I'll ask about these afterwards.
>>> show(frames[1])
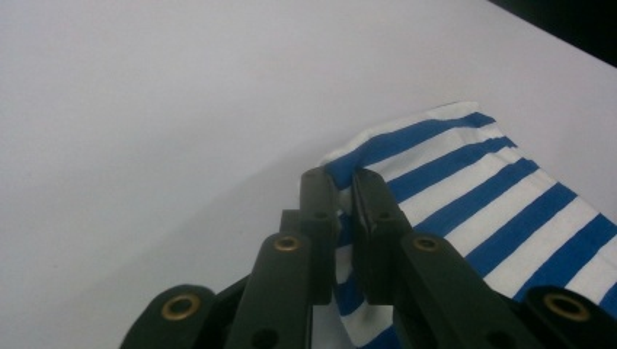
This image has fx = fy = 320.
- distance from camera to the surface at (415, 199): 14.8 centimeters.
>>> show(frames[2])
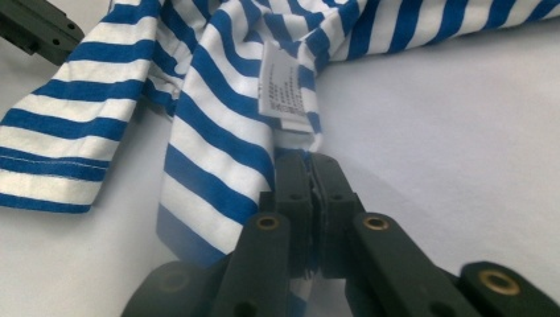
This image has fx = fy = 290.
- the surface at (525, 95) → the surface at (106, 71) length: 18.5 centimeters.
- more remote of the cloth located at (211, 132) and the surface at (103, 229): The surface at (103, 229).
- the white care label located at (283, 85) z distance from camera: 10.7 centimeters.
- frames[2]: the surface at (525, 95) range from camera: 11.8 centimeters.
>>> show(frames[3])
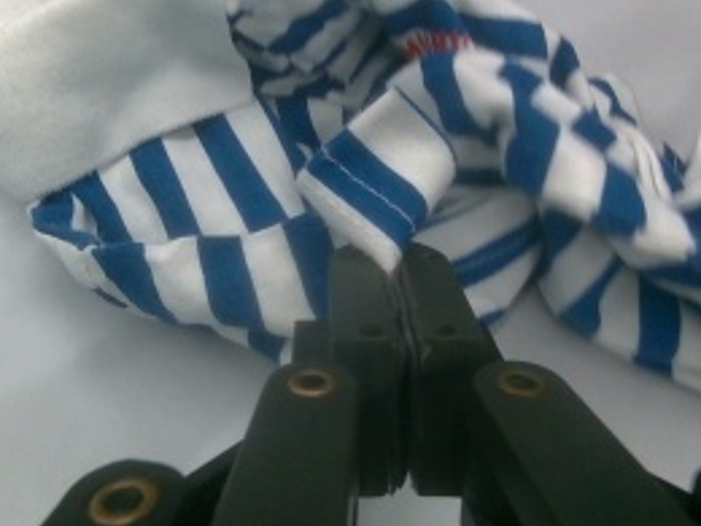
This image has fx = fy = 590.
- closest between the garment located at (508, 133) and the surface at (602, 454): The surface at (602, 454).
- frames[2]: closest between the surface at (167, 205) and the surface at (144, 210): The surface at (167, 205).
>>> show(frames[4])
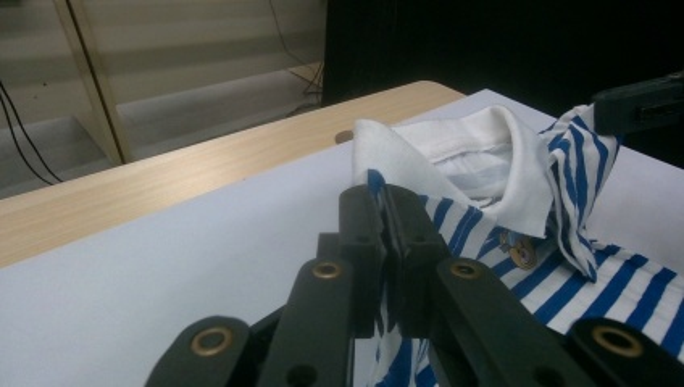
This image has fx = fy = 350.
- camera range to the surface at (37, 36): 94.1 centimeters.
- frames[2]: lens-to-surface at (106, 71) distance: 13.5 centimeters.
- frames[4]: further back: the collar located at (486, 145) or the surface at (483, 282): The collar located at (486, 145).
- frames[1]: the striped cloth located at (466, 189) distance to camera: 16.3 centimeters.
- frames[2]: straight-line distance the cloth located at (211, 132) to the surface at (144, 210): 5.3 centimeters.
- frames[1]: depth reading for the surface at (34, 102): 14.2 centimeters.
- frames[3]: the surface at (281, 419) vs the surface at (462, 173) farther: The surface at (462, 173).
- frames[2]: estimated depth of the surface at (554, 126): 11.2 centimeters.
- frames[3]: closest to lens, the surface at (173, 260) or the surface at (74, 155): The surface at (173, 260).
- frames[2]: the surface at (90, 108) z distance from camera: 12.9 centimeters.
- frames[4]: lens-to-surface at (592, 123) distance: 20.8 centimeters.
